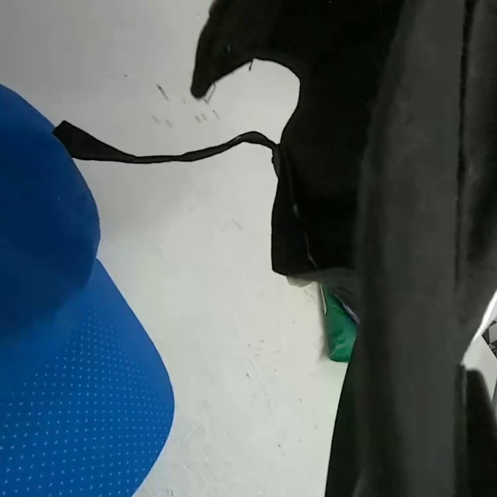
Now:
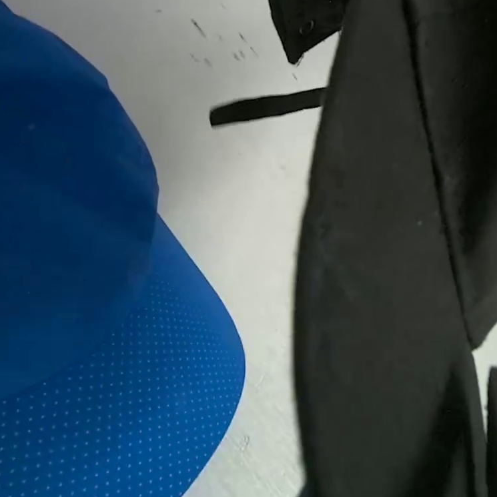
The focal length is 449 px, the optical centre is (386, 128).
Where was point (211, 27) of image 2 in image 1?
[176, 90]
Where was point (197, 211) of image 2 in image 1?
[142, 262]
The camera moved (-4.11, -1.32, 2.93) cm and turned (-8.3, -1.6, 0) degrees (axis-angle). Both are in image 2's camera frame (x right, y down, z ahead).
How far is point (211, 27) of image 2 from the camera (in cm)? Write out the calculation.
Same point in image 1: (176, 90)
Lens distortion: small, but non-square pixels can throw off triangulation
Depth ≈ 49.4 cm
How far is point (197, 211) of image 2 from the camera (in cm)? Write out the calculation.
Same point in image 1: (142, 262)
Lens distortion: small, but non-square pixels can throw off triangulation
Depth ≈ 35.8 cm
